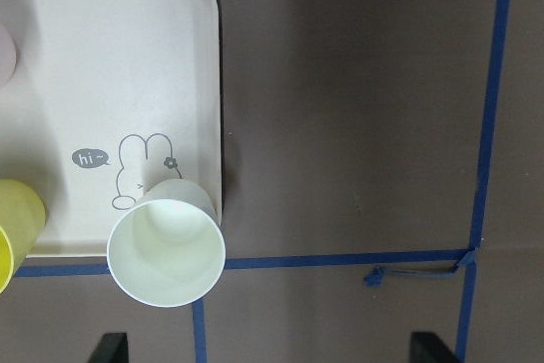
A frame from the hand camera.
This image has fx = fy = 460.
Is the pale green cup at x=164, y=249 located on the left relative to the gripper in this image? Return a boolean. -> true
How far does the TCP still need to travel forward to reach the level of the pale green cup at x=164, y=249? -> 20.9 cm
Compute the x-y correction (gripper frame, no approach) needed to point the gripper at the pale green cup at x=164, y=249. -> left 7.2 cm, down 2.6 cm
